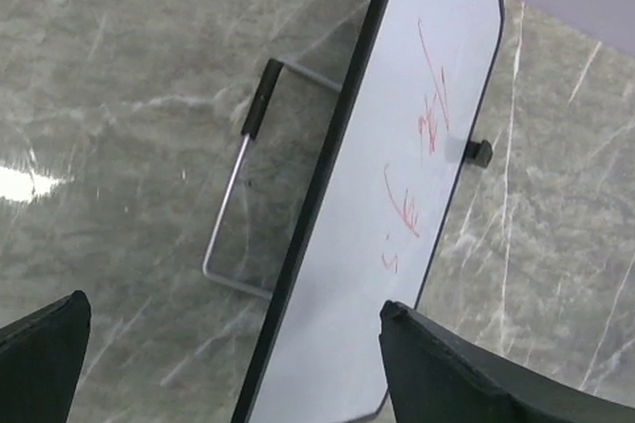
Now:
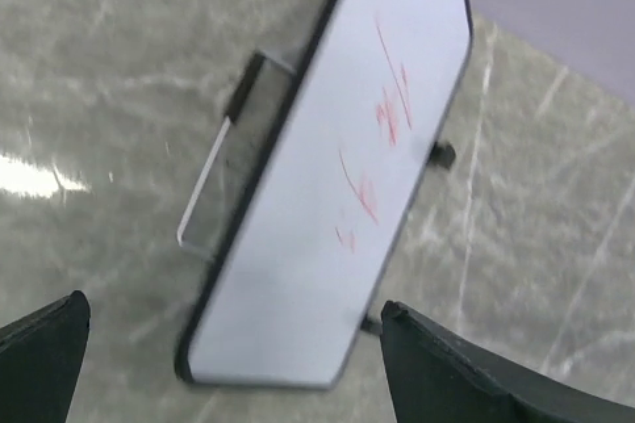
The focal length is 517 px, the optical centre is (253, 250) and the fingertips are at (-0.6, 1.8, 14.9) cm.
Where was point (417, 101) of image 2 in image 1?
[454, 102]
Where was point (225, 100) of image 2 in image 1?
[242, 115]
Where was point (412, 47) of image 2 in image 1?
[451, 47]
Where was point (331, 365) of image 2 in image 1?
[379, 392]
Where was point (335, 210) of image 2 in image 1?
[380, 235]
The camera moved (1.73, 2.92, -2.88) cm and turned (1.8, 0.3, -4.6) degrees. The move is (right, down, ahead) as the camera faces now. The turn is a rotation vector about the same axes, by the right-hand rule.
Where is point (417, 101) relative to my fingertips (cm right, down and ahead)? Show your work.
Same point in image 1: (454, 102)
Lens distortion: small
Corrected for the turn = (454, 102) rotated by (-1.8, -0.3, 4.6) degrees = (460, 136)
Shift in x = 460 - 417 = 43 px
Pixels from centre = 460 - 253 = 207 px
Depth = (focal length × move right - pixels from centre × move ahead) / shift = (517 × 1.73 - 207 × (-2.88)) / 43 = (894.41 - (-596.16)) / 43 = 1490.57 / 43 = 34.7 cm
Right of the camera = (x - centre x) × depth / focal length = (417 - 253) × 34.7 / 517 = 11.0 cm
Down from the camera = (y - centre y) × depth / focal length = (101 - 250) × 34.7 / 517 = -10.0 cm
From the fingertips = (right, down, depth) - fingertips = (11.0, -10.0, 34.7) - (-0.6, 1.8, 14.9) = (11.6, -11.8, 19.8) cm
If I closed now, would that point be between the fingertips? no
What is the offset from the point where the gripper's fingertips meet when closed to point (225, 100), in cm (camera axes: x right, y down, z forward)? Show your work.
Same point in image 1: (242, 115)
Lens distortion: small
Corrected for the turn = (242, 115) rotated by (-1.8, -0.3, 4.6) degrees = (250, 132)
Shift in y = 132 - 100 = 32 px
Pixels from centre = 132 - 250 = -118 px
Depth = (focal length × move down - pixels from centre × move ahead) / shift = (517 × 2.92 - (-118) × (-2.88)) / 32 = (1509.64 - 339.84) / 32 = 1169.8 / 32 = 36.6 cm
Right of the camera = (x - centre x) × depth / focal length = (225 - 253) × 36.6 / 517 = -2.0 cm
Down from the camera = (y - centre y) × depth / focal length = (100 - 250) × 36.6 / 517 = -10.6 cm
From the fingertips = (right, down, depth) - fingertips = (-2.0, -10.6, 36.6) - (-0.6, 1.8, 14.9) = (-1.4, -12.4, 21.7) cm
If I closed now, would that point be between the fingertips? no
